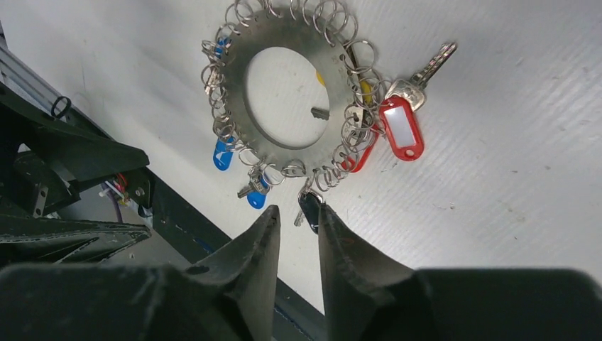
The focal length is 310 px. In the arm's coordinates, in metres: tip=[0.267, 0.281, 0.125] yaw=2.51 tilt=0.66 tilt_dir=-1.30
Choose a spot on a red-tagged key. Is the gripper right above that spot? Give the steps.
Red-tagged key: at (397, 117)
Spot straight below the gripper: (374, 137)
Offset right in the picture: about 0.015 m
Offset up in the picture: about 0.018 m
Picture right, in the arm's axes = (cos(yaw), sin(yaw)) = (cos(2.51), sin(2.51)) = (-0.807, 0.590)
Picture up, in the arm's axes = (-sin(yaw), cos(yaw)) = (-0.590, -0.807)
Move = offset right * picture right + offset up * picture up = 0.015 * (-0.807, 0.590) + 0.018 * (-0.590, -0.807) = (-0.023, -0.006) m
Target = tip + move = (0.267, 0.281) + (-0.023, -0.006) = (0.244, 0.275) m
Length of the move = sqrt((-0.023)^2 + (-0.006)^2) = 0.024 m
Lined up (within 0.02 m)? 0.024 >= 0.02, so no
